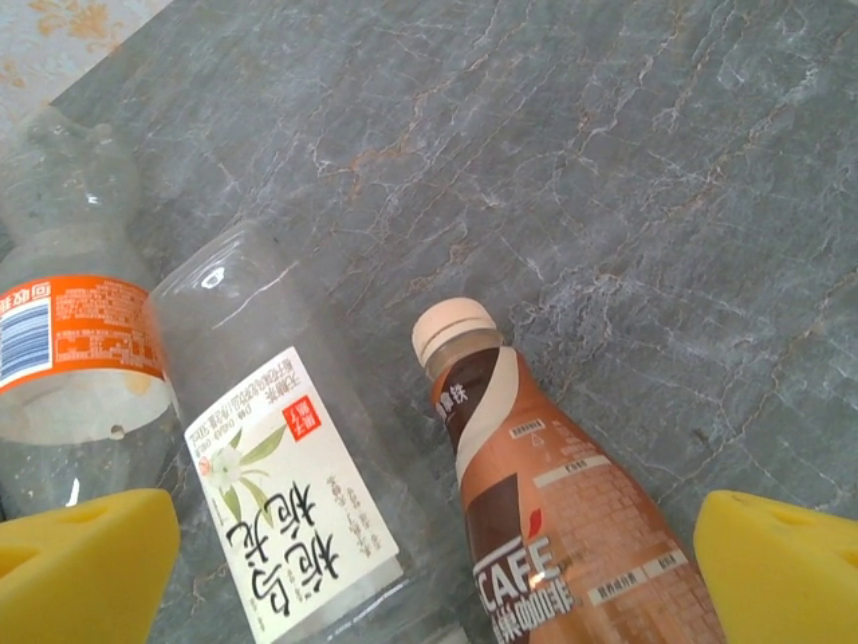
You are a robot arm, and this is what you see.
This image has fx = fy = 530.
Quick sanity check: is the brown bottle closer than 1.2 inches to the end effector tips?
Answer:
No.
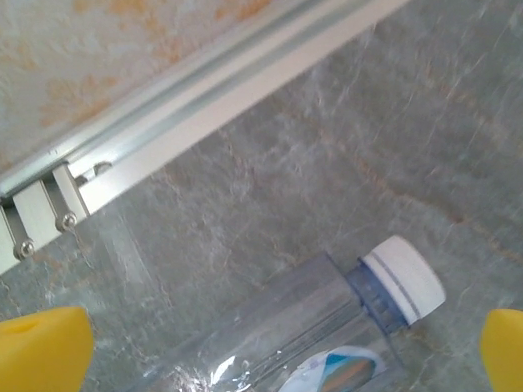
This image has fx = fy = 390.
Quick sanity check: is the white cap closer than 2 inches to the end effector tips?
Answer:
No.
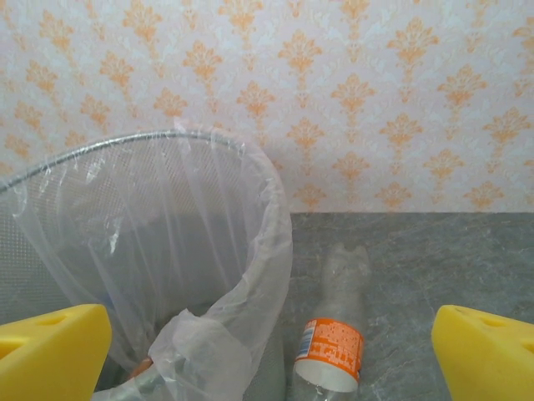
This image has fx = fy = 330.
Quick sanity check: is the bottle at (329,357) closer than 30 inches to the end effector tips?
Answer:
Yes.
